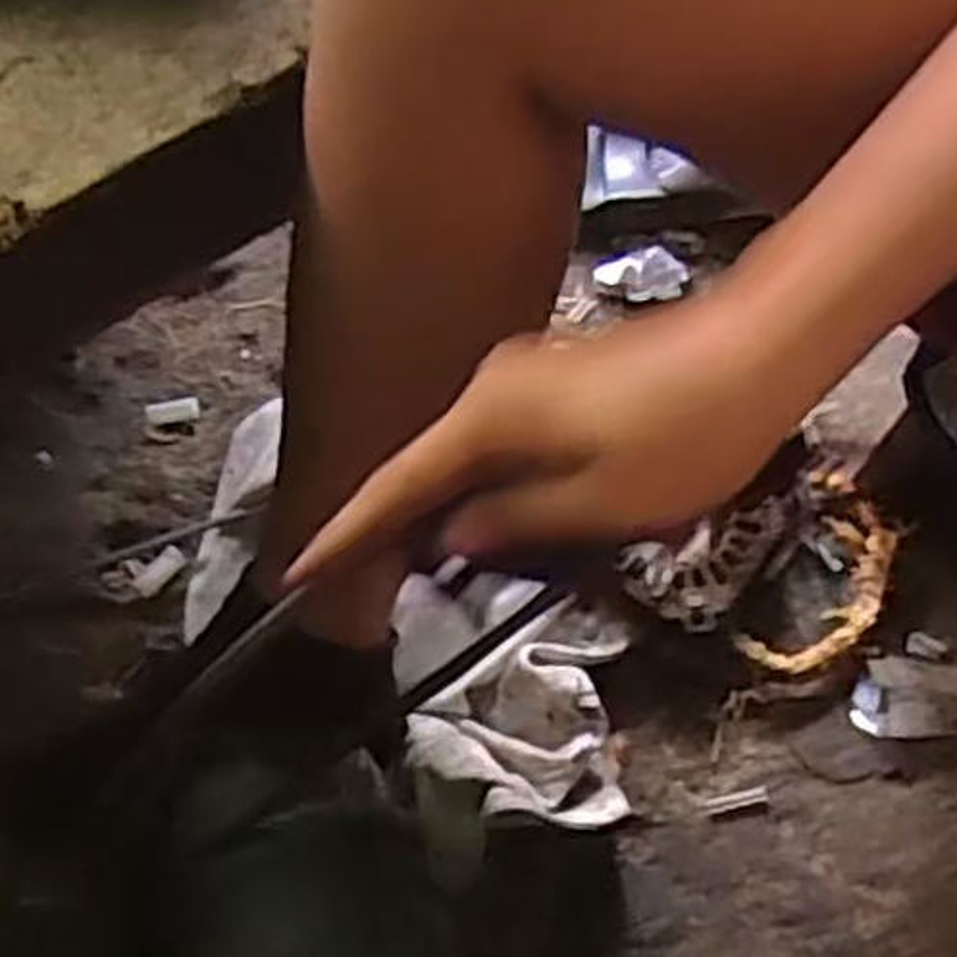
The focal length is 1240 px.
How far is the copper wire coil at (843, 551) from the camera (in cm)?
68.8
